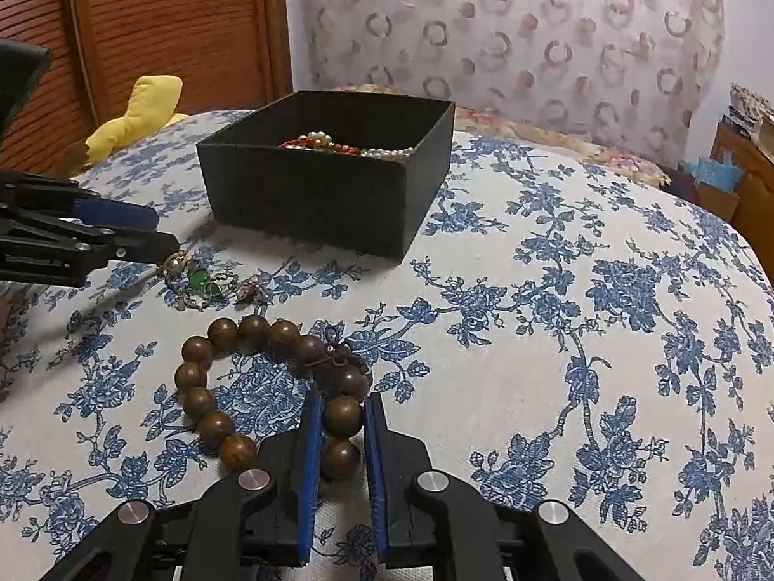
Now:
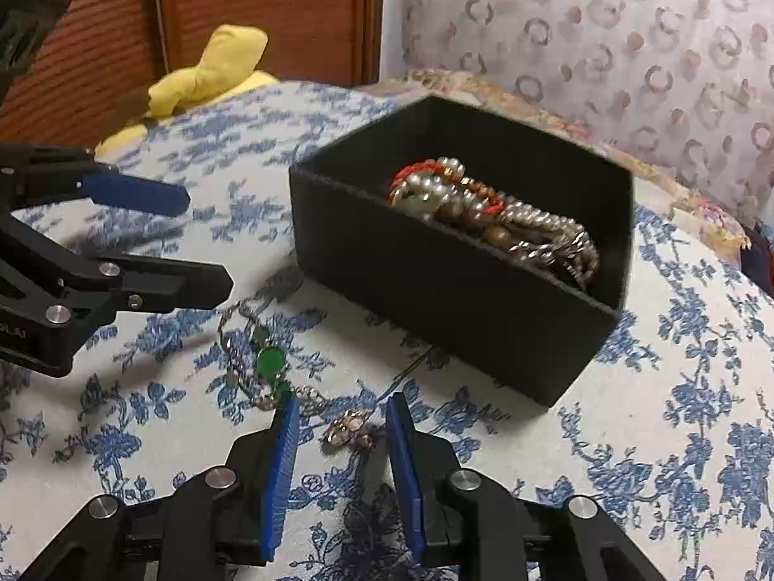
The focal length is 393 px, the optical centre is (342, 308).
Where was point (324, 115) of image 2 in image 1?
hidden
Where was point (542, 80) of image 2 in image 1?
[446, 78]
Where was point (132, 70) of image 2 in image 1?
[68, 128]
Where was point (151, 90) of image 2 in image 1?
[88, 141]
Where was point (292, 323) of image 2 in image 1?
[211, 249]
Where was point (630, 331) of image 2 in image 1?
[477, 213]
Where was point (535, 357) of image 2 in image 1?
[370, 218]
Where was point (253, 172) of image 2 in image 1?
[179, 175]
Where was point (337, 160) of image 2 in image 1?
[231, 137]
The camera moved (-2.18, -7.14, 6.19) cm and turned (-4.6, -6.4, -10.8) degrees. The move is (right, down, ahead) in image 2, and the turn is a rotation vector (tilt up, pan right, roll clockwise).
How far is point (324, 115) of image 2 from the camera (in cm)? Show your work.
In image 1: hidden, so can't triangulate
Estimated depth ~ 32.1 cm
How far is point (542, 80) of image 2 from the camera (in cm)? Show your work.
In image 1: (446, 78)
Lens distortion: too large to triangulate
Estimated depth ~ 153.3 cm
